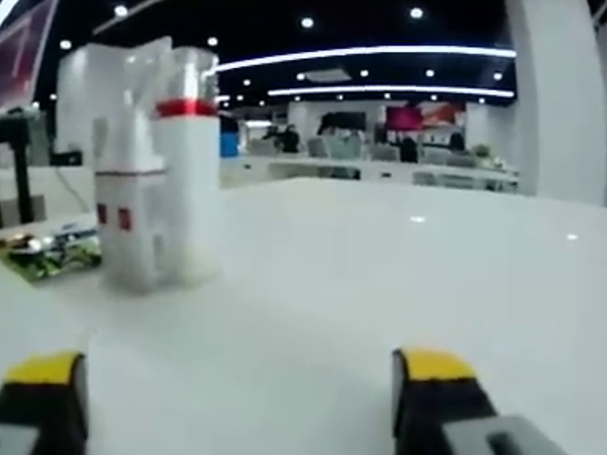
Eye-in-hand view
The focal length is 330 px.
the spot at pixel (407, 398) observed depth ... 8.4 cm
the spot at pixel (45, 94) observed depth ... 364.7 cm
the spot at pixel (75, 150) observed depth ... 341.6 cm
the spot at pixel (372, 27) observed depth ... 377.2 cm
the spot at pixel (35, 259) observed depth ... 22.6 cm
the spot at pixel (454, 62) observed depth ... 449.3 cm
